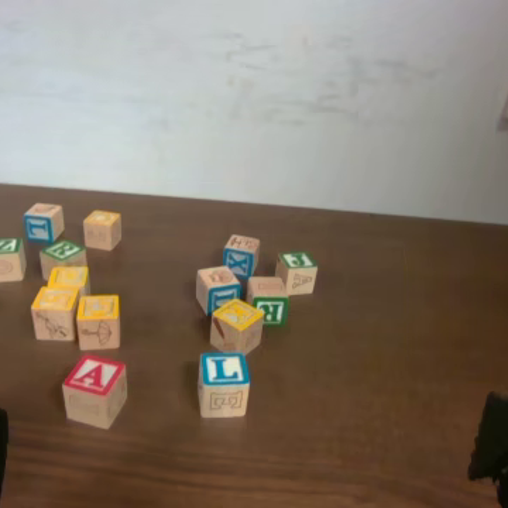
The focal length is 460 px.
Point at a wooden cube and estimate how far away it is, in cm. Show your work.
Position in the image: (96, 390)
Edge pixels: (86, 424), (102, 358)
Size in the image = √((102 - 86)² + (424 - 358)²) = 68 px
Physical size ≈ 4.2 cm
Depth = focal length × physical size / size in the image = 460 × 4.2 / 68 = 28.4 cm
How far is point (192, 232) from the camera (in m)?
0.544
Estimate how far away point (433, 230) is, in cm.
60.7
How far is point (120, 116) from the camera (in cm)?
58.3
